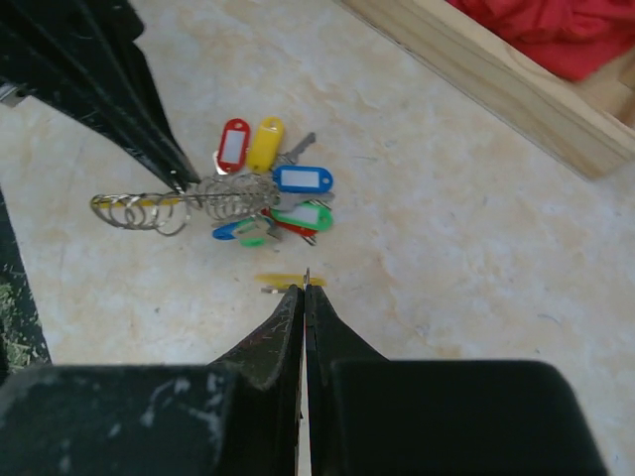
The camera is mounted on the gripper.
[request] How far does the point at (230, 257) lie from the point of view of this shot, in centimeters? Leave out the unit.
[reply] 30.5
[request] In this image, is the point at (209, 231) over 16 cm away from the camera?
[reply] Yes.
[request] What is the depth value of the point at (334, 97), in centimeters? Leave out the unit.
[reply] 33.5
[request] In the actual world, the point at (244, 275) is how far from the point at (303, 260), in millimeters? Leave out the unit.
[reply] 47
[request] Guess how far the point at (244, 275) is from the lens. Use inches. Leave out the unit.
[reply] 11.9
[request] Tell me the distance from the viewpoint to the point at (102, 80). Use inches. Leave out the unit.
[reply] 6.0
